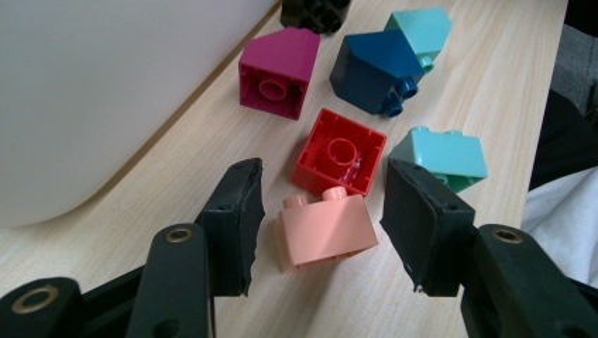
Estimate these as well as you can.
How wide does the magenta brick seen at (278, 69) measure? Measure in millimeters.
32 millimeters.
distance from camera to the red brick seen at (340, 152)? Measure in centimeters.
14 centimeters.
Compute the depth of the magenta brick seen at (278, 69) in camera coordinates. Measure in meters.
0.13 meters.
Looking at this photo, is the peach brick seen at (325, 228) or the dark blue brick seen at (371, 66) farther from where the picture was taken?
The dark blue brick.
